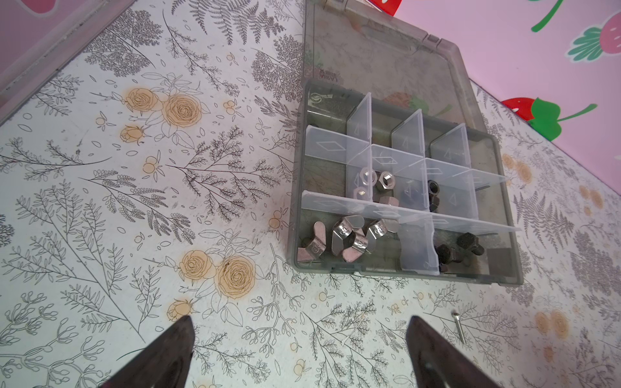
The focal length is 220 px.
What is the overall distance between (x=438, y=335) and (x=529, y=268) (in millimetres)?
402

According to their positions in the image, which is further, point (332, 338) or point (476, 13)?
point (476, 13)

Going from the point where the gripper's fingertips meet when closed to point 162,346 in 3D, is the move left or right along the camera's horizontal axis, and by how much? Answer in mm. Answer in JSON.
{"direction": "left", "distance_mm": 46}

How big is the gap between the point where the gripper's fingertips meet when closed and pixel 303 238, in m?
0.149

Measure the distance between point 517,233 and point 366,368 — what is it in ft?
1.067

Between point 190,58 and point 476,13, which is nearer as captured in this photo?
point 190,58

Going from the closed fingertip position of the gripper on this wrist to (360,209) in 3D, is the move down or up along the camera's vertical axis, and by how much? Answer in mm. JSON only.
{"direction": "up", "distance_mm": 41}

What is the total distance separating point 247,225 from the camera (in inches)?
9.25

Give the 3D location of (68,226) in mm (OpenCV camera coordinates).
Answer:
(-207, 21, 192)

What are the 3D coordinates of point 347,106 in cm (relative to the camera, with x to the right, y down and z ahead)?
(5.6, -11.2, 27.5)

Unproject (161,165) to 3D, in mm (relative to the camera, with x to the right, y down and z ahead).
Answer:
(-146, -34, 225)

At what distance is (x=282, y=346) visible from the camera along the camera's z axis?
0.713ft

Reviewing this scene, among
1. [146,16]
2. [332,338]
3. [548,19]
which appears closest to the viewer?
[332,338]

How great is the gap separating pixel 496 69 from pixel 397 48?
0.206 m

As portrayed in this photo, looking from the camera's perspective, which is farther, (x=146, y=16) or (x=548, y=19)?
(x=548, y=19)

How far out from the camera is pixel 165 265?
20.5cm

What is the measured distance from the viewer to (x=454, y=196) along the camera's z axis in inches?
11.45

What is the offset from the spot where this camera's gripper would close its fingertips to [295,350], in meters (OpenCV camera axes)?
(-0.008, 0.091, 0.125)

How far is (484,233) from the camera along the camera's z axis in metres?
0.292

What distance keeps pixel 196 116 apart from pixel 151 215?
11.2cm

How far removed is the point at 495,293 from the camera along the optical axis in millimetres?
309

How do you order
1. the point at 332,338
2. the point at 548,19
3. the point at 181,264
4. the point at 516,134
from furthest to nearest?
the point at 516,134 > the point at 548,19 > the point at 332,338 > the point at 181,264

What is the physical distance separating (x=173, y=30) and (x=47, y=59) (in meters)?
0.124

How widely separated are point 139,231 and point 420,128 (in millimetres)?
323

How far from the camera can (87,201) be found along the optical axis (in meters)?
0.200

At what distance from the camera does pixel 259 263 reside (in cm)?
23.0

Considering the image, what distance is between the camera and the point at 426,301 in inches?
10.81
